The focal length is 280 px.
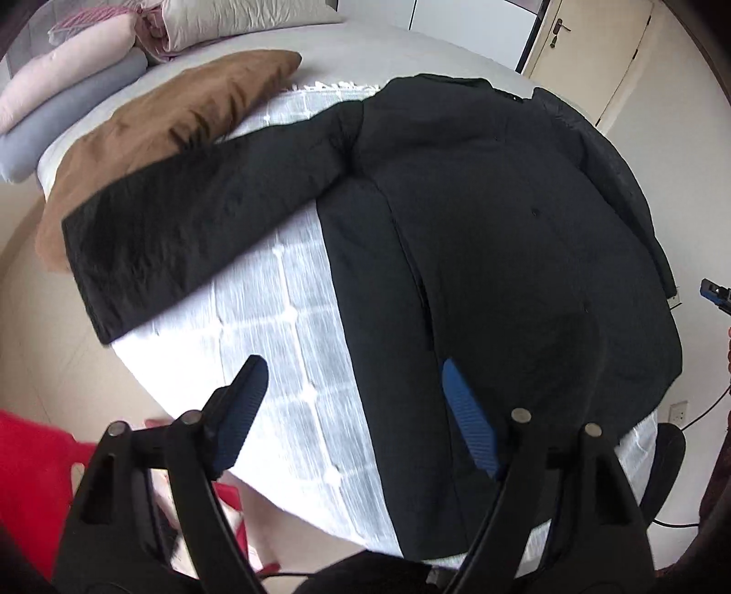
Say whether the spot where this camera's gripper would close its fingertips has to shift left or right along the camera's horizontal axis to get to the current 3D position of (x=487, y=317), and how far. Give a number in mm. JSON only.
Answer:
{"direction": "right", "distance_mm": 94}

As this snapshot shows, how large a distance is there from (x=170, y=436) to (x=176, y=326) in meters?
0.14

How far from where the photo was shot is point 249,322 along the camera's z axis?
0.621ft

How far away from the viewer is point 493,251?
0.20m

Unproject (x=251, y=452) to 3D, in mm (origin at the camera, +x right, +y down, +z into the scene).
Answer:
(-65, 102, 147)

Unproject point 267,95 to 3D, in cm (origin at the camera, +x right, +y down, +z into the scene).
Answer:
(-13.9, -30.9, 35.2)

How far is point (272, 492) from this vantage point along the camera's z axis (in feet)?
0.45

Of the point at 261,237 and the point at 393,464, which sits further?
the point at 261,237

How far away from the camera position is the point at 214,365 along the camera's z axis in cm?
16.9

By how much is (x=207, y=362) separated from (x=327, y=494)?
11.8cm

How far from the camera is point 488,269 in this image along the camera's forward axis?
0.20 meters

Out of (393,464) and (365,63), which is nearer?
(393,464)

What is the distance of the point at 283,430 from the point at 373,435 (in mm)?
58

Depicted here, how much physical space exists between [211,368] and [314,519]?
4.78 inches

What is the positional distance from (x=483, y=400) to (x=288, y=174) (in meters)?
0.22

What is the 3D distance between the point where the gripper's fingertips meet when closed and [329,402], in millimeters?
57

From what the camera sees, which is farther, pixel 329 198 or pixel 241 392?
pixel 329 198

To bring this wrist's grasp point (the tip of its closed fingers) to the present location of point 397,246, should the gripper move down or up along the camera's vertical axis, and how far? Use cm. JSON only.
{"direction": "up", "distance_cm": 6.9}

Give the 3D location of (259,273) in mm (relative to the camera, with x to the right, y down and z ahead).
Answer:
(-74, -13, 209)

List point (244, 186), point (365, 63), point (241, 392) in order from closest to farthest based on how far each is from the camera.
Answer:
point (241, 392), point (244, 186), point (365, 63)

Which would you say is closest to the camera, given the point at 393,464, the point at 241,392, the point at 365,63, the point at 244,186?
the point at 241,392

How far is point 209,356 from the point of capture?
0.564 feet

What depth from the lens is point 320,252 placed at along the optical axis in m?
0.23

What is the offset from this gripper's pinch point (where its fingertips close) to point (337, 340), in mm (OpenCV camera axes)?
(-12, 0, 61)

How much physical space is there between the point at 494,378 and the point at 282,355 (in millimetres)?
143

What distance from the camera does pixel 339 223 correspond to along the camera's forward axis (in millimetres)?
231

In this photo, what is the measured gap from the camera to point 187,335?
0.17 metres
